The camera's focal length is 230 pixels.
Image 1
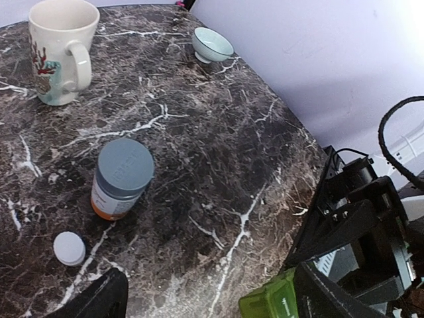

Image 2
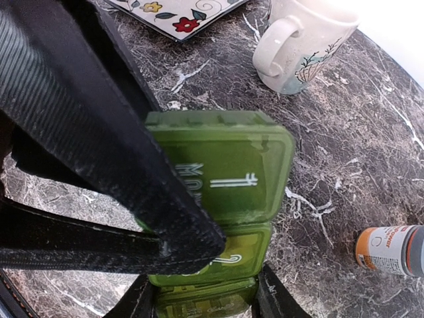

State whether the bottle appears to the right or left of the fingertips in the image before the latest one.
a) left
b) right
a)
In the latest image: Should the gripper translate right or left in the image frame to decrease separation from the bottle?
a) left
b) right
b)
